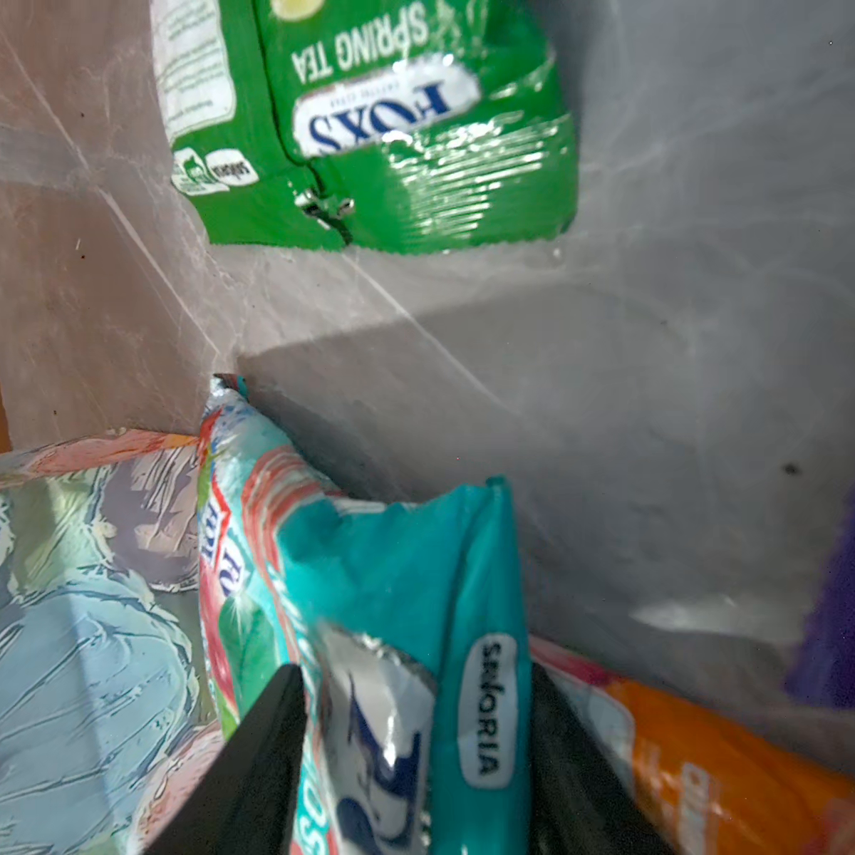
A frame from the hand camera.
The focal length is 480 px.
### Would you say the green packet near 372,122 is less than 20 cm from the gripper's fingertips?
yes

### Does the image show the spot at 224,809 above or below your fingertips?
below

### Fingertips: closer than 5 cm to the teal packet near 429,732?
yes

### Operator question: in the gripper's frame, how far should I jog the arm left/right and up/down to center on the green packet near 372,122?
left by 0.5 cm / up by 9.3 cm

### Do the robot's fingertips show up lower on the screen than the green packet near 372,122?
yes

